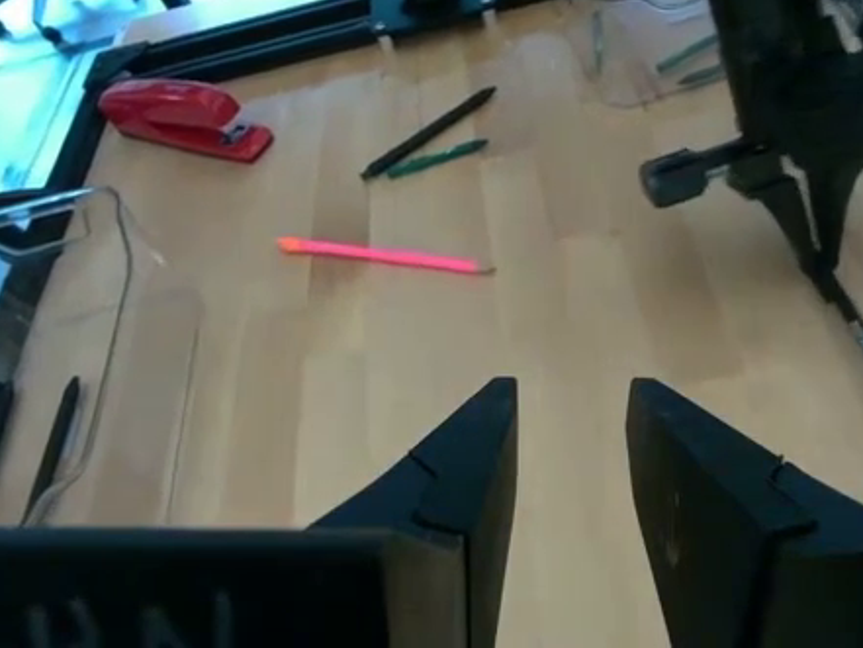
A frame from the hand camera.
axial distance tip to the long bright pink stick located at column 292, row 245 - 0.391 m
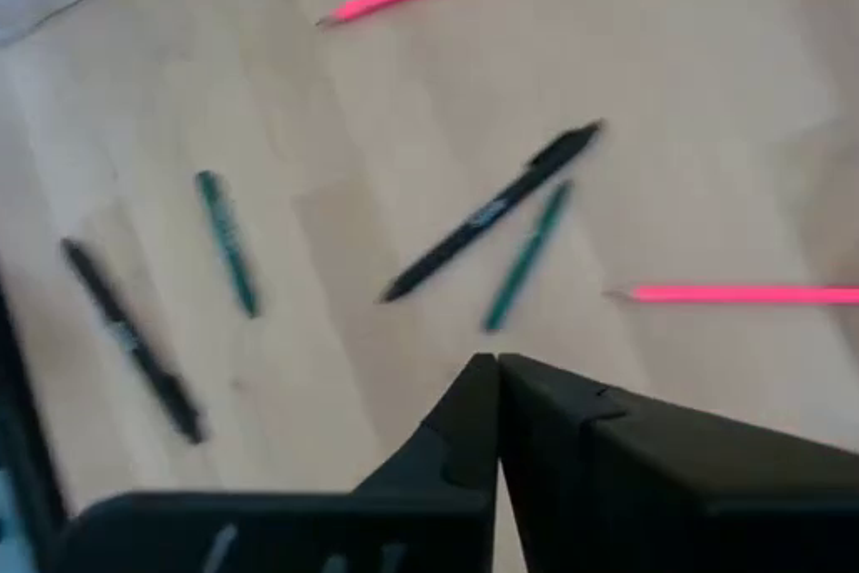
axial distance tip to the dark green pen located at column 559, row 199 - 0.189 m
